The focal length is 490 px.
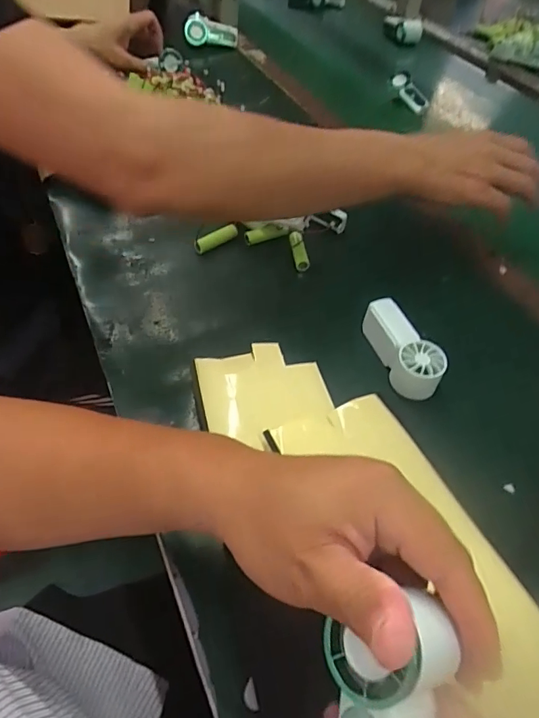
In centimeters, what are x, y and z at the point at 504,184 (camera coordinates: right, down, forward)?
(22.6, -16.8, 46.8)

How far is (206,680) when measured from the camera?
279mm

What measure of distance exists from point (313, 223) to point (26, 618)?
0.471 meters

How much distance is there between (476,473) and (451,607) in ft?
0.685

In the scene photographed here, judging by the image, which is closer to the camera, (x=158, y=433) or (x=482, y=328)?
(x=158, y=433)

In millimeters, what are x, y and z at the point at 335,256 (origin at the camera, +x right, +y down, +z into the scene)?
(73, -113, 537)

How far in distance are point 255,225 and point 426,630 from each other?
427mm

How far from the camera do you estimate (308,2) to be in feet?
3.949

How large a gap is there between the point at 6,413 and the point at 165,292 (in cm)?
21.2

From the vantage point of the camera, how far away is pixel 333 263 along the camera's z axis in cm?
53.0

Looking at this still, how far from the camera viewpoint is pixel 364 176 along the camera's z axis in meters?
0.433

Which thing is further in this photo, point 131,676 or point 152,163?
point 131,676

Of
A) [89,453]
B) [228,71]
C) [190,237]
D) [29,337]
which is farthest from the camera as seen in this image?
[228,71]

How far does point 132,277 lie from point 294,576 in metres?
0.363

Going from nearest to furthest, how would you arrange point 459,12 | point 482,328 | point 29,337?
point 482,328 → point 29,337 → point 459,12

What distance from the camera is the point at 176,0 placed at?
1179mm

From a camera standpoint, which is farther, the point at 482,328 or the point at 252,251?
the point at 252,251

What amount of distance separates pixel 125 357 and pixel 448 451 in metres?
0.285

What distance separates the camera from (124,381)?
0.419m

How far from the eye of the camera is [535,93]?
0.930 m

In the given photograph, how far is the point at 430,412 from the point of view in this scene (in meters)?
0.410

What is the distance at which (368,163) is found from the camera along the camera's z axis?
0.428 m

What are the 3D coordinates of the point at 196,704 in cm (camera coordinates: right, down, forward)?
(-6.1, 29.2, 41.2)
